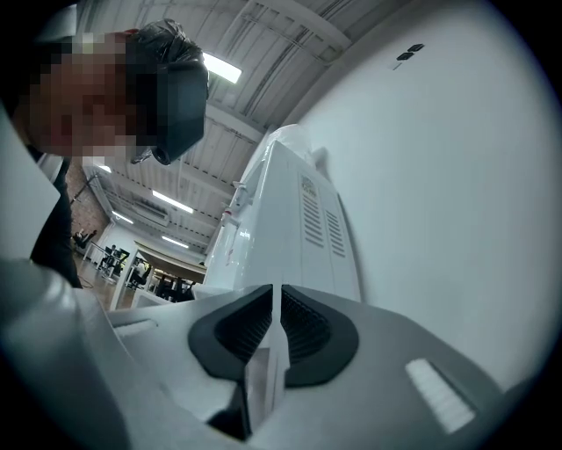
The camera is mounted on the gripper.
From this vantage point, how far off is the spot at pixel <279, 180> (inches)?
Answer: The camera is separated from the spot at pixel <279, 180> by 10 inches.
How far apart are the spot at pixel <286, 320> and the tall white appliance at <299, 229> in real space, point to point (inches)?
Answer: The vector from the spot at pixel <286, 320> to the tall white appliance at <299, 229> has a length of 5 inches.
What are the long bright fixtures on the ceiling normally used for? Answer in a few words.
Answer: Lighting the room
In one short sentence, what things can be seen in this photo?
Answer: A person wearing headgear, a tall white vented cabinet or appliance, a pale wall, ceiling lights and part of a gripper are in view.
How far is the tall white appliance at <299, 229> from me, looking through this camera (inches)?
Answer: From where the picture was taken, the tall white appliance at <299, 229> is about 8 inches away.
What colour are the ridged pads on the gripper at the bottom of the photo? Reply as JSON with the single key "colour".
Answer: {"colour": "black"}
